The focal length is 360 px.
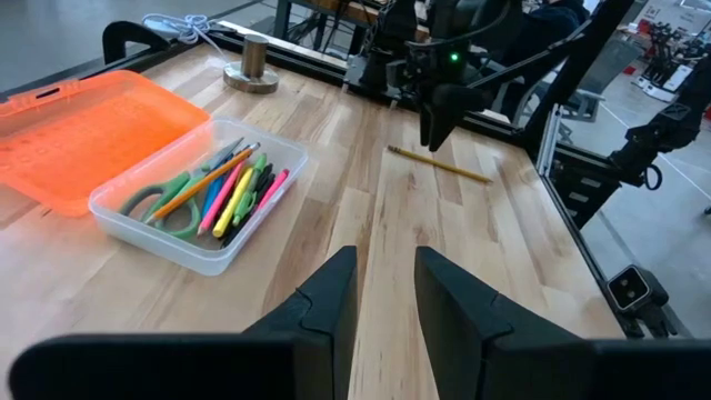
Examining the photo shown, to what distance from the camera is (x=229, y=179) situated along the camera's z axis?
0.399 meters

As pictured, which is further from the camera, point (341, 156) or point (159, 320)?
point (341, 156)

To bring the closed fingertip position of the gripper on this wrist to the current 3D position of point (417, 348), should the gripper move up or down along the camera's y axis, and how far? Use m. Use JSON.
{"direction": "down", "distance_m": 0.111}

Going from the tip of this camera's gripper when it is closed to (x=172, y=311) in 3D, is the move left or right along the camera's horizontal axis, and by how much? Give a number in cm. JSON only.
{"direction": "left", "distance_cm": 15.7}

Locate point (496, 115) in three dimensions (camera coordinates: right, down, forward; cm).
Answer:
(32.9, -21.0, 85.6)

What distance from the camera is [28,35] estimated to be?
2.283m

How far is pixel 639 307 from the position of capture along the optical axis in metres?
0.412

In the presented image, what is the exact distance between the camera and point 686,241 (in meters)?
2.828

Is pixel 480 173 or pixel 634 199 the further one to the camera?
pixel 634 199

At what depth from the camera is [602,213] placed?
2809 mm

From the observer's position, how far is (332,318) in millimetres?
64

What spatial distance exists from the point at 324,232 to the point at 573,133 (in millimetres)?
3323

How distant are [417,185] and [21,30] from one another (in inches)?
120.38

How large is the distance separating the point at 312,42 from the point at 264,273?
2641mm

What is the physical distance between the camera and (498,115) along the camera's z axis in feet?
2.817

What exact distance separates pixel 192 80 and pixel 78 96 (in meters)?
0.217

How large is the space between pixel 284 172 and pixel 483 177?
13.70 inches

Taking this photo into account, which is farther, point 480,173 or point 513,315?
point 480,173

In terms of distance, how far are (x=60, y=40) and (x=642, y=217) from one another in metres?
4.542

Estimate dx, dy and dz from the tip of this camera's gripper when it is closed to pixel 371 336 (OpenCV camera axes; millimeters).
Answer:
(2, 99, 209)

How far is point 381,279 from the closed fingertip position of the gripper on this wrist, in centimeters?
27.2

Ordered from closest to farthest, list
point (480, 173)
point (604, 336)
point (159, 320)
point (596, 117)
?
point (159, 320) → point (604, 336) → point (480, 173) → point (596, 117)

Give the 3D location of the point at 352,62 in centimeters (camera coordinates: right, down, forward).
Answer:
(-1.2, -31.1, 79.7)

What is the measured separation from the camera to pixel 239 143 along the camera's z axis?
0.465 m

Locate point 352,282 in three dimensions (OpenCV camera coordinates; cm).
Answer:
(-0.1, 1.9, 8.4)

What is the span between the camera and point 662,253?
257.9 centimetres

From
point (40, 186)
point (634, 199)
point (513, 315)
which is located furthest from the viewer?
point (634, 199)
